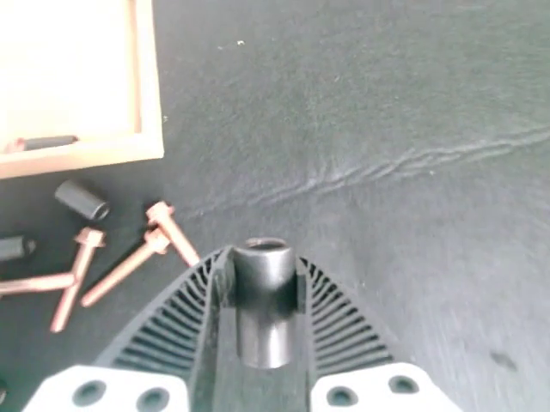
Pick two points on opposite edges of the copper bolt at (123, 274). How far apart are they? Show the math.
True span ≈ 7.3 cm
Edge pixels: (96, 302), (164, 234)
Span in pixels = √((164 − 96)² + (302 − 234)²) = 96 px
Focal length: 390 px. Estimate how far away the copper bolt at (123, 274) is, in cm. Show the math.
Distance = focal length × true span / span in pixels = 390 × 7.3 / 96 = 29.7 cm
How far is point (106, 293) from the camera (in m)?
0.293
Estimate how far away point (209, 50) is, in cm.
32.3
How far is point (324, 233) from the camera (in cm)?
29.4
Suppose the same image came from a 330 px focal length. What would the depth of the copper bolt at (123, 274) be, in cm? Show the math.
Distance = focal length × true span / span in pixels = 330 × 7.3 / 96 = 25.1 cm
